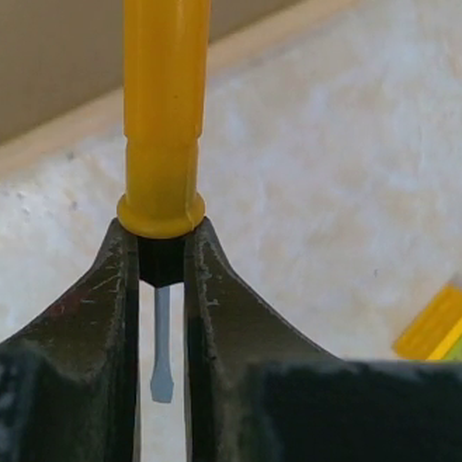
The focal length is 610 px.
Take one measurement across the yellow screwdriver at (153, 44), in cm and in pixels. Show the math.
Actual span ≈ 1.5 cm
Opposite edges: (124, 44), (205, 46)
Apparent span = √((205 − 124)² + (46 − 44)²) = 81 px
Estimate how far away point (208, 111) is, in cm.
37.3
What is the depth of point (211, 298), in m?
0.095
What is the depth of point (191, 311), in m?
0.093
